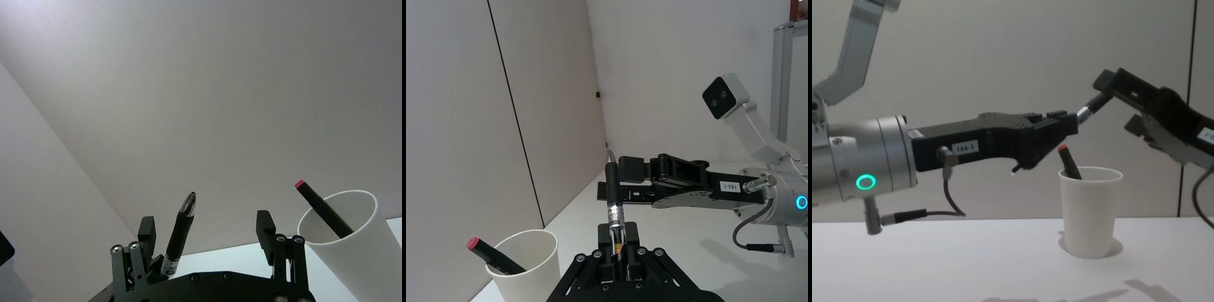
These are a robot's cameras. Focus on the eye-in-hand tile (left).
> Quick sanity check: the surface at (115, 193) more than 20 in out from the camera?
Yes.
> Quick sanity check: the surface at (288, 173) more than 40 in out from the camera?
No.
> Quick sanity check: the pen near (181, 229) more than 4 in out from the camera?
Yes.
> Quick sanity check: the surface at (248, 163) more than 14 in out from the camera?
Yes.
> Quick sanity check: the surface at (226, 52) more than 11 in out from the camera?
Yes.
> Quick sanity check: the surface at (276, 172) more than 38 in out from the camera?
No.
